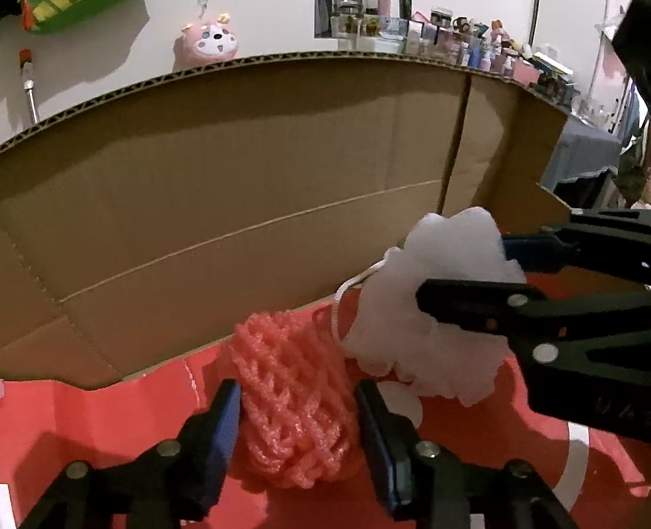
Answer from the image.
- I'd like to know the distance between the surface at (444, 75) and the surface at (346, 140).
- Roughly 6.4 centimeters.
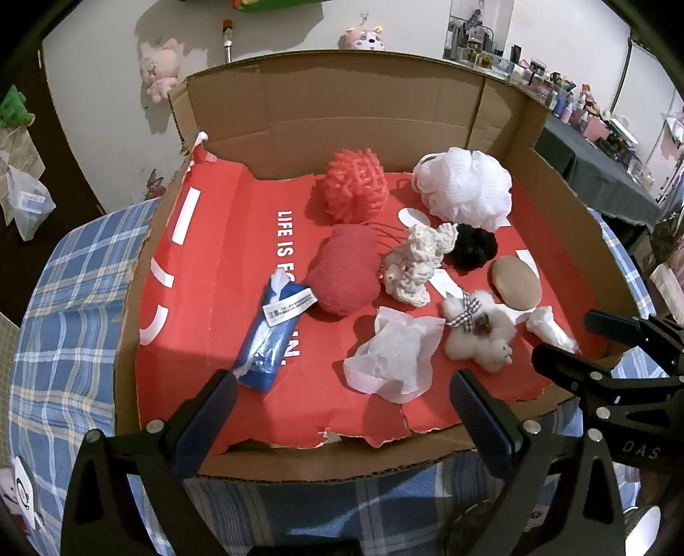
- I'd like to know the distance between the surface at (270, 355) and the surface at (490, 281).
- Roughly 18.4 centimeters.
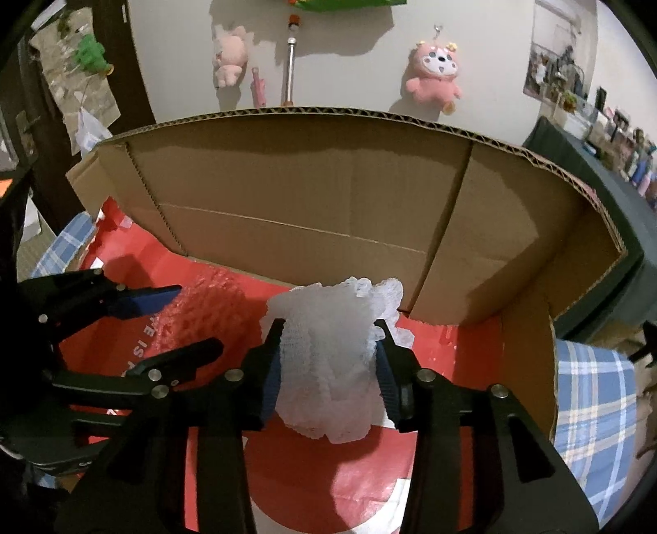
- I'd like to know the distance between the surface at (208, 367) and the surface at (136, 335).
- Roughly 8.8 centimeters.
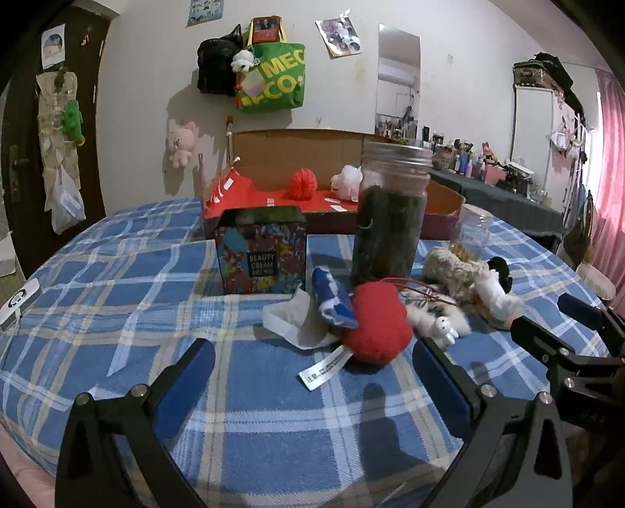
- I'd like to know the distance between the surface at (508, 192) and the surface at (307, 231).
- Roughly 140.0 centimeters.
